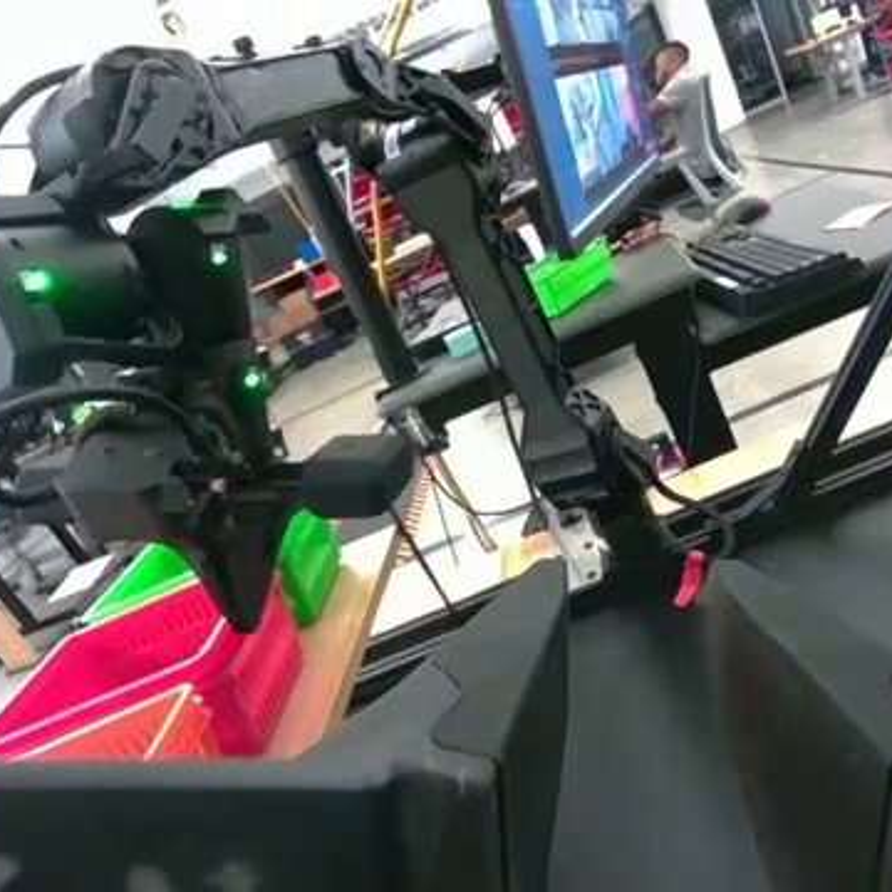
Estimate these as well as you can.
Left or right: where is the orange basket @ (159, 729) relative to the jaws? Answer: For the orange basket @ (159, 729), it's left.
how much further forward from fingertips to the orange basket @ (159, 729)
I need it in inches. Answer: 9.0 in ahead.
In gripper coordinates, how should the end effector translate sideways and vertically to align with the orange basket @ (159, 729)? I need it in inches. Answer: Shift 8.4 in to the left and 8.2 in down.
